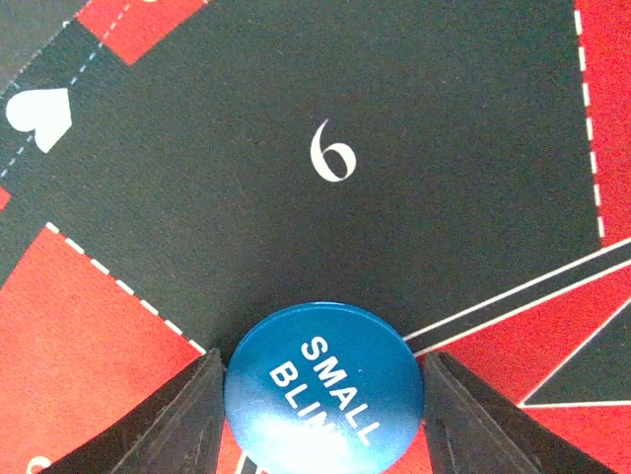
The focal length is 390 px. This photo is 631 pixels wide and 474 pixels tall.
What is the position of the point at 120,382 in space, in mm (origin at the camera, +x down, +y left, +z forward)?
(37, 48, 97)

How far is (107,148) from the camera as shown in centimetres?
8.8

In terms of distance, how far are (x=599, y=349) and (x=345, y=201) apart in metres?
0.072

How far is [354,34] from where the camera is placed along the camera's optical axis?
8.3 cm

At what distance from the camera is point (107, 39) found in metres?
0.085

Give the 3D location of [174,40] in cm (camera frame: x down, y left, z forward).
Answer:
(-4.4, 3.0, 8.5)

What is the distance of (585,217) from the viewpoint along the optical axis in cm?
8.8

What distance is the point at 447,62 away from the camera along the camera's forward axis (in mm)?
84

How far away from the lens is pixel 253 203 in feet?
0.293

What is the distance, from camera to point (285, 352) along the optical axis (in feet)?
0.294

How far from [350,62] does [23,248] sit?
8.9cm

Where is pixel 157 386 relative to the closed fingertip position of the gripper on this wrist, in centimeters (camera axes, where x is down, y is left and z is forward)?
(0.4, 4.2, 0.1)

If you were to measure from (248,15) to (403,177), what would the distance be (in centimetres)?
4.9

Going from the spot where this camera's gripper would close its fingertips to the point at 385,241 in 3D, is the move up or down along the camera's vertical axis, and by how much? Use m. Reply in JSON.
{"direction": "up", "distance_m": 0.033}

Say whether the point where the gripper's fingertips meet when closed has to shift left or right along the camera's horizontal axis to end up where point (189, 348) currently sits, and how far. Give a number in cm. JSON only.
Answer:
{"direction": "left", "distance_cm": 3.3}

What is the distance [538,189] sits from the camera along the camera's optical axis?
0.087 m

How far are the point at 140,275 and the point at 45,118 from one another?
0.136ft

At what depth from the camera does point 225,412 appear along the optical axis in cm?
9.3

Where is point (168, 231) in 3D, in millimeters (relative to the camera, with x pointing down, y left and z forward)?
(-2, 34, 91)

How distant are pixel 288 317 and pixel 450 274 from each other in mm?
39

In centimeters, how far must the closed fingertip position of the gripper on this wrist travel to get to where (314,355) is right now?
0.9
